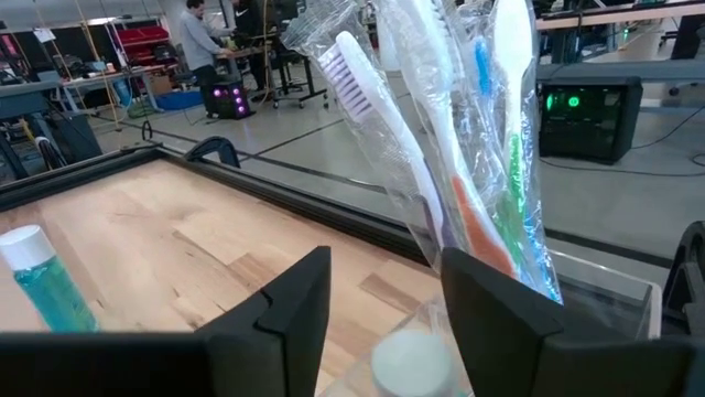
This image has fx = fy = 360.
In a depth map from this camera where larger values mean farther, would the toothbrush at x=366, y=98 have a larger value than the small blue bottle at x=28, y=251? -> no
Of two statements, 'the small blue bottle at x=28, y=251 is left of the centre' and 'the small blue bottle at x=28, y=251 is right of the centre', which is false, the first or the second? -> the second
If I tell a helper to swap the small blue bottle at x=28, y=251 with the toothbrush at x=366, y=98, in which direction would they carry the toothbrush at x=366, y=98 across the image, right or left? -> left
